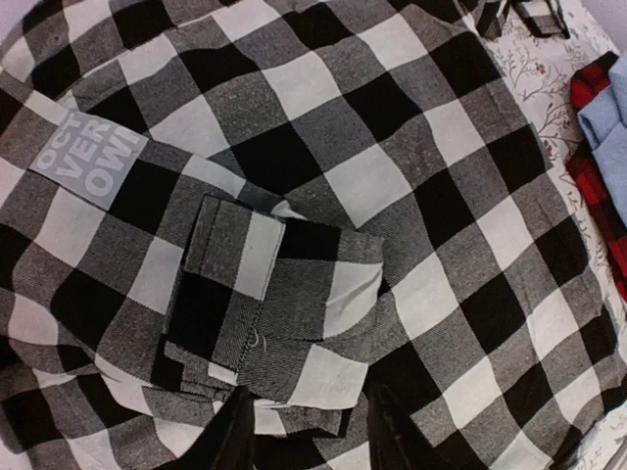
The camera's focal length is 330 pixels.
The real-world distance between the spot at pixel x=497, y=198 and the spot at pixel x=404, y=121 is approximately 8.3 cm.
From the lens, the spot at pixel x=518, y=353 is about 18.9 cm away.
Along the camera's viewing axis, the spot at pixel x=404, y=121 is 20.4 cm out.
